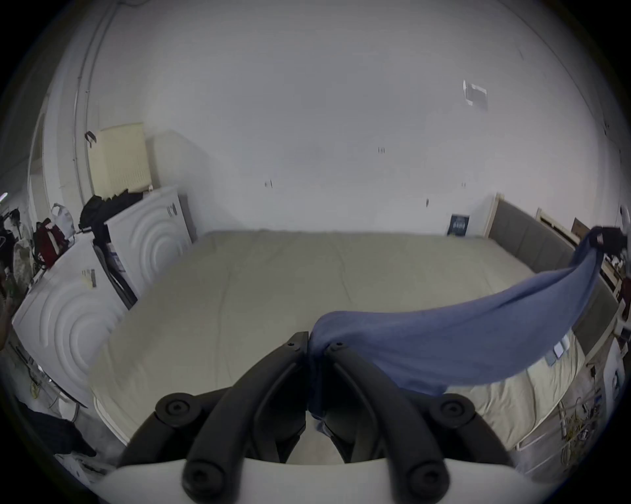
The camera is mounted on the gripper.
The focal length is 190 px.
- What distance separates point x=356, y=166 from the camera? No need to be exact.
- 95 centimeters.
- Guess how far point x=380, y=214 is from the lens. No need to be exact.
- 107 centimeters.
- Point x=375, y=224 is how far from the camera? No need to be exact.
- 110 centimeters.
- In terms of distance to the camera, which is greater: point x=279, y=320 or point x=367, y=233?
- Point x=367, y=233.
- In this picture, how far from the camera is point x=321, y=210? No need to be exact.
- 109 centimeters.
